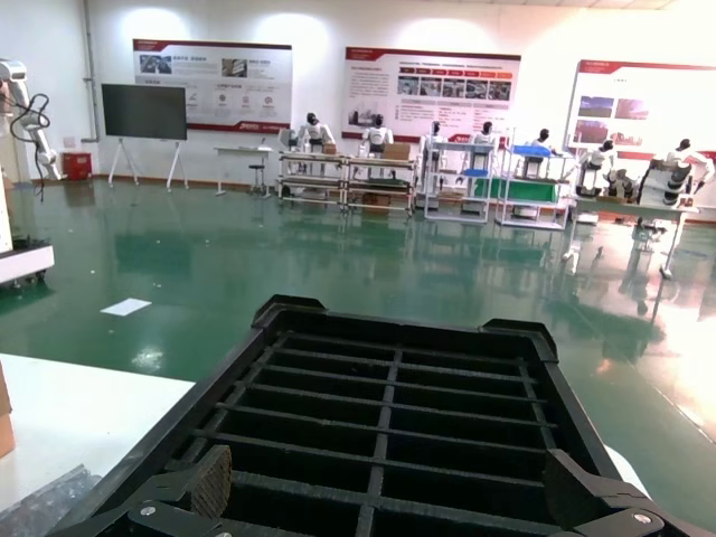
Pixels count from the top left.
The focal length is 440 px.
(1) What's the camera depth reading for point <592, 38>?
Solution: Roughly 5.5 m
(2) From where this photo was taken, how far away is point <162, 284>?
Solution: Roughly 3.1 m
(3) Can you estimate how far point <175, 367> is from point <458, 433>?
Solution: Roughly 2.0 m
